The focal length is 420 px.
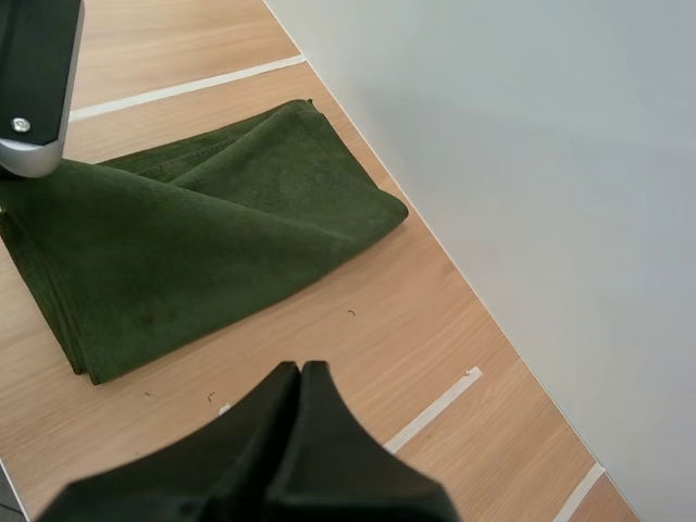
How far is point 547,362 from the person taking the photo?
45.8 centimetres

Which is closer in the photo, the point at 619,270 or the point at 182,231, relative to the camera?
the point at 619,270

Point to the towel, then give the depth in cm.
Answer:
[185,238], 39.1 cm

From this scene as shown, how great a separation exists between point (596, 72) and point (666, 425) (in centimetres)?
31.3

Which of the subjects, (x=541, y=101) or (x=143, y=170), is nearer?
(x=541, y=101)

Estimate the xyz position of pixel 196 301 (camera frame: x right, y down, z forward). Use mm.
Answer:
(-139, 33, 374)

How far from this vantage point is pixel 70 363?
1.093ft

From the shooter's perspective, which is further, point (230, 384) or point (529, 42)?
point (230, 384)

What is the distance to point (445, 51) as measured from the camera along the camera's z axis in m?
0.38

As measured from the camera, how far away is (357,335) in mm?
429

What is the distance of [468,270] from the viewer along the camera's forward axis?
0.49 metres

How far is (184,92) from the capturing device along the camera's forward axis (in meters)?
0.47

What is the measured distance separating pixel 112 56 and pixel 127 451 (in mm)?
411

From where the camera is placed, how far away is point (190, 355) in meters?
0.37

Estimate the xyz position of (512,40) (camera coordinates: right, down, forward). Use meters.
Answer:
(0.126, -0.177, 0.329)

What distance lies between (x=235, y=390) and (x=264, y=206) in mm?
186

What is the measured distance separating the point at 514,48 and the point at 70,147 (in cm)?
41.5

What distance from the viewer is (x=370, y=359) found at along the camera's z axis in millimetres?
423
